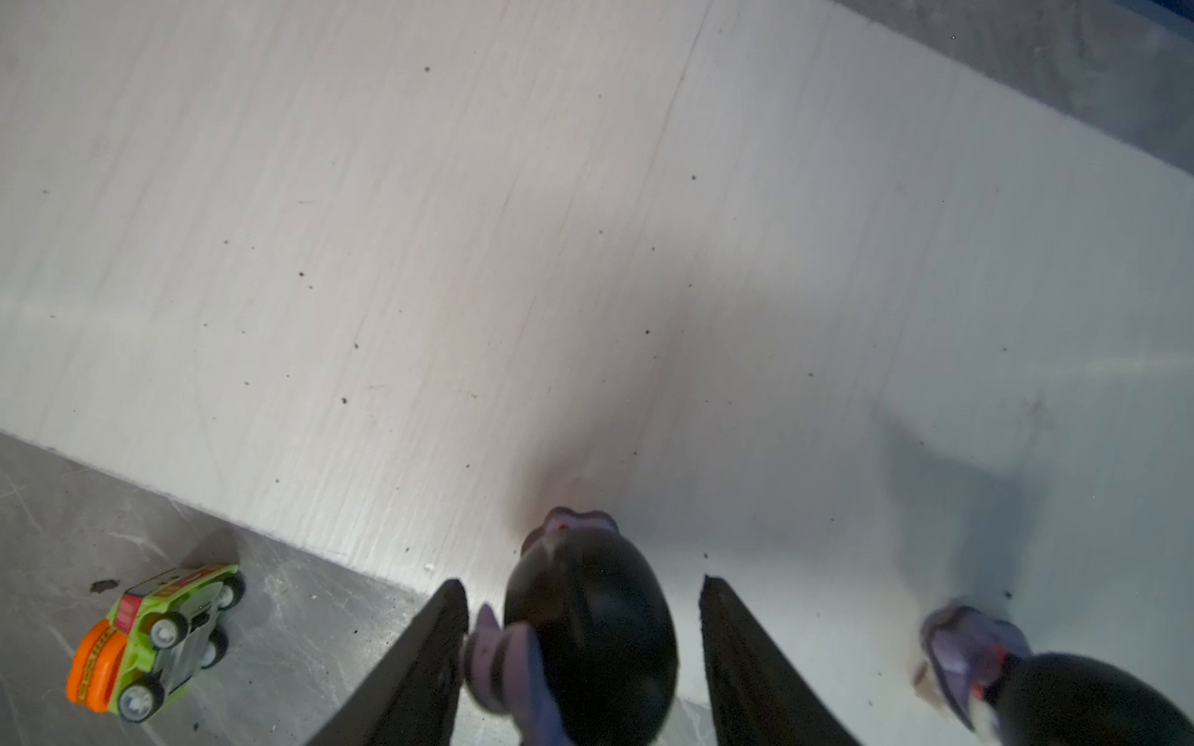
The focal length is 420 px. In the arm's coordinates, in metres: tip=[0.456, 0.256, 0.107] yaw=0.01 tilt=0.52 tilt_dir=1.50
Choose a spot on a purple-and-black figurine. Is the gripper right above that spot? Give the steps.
Purple-and-black figurine: at (589, 638)
Spot straight below the gripper: (578, 600)
Offset right in the picture ≈ 0.000 m
Offset up in the picture ≈ 0.005 m, after correcting for the viewing angle (in raw pixels, the point is below the landing spot)
Picture right, in the arm's axes = (cos(yaw), sin(yaw)) = (cos(0.01), sin(0.01)) = (1.000, 0.010)
Picture up, in the arm's axes = (-sin(yaw), cos(yaw)) = (-0.010, 1.000)
Move = offset right × picture right + offset up × picture up = 0.000 × (1.000, 0.010) + 0.005 × (-0.010, 1.000) = (0.000, 0.005) m
Target = tip + move = (0.456, 0.256) + (0.000, 0.005) = (0.456, 0.261) m
Distance to move = √(0.000² + 0.005²) = 0.005 m
Lined up (within 0.02 m)? 0.005 < 0.02, so yes
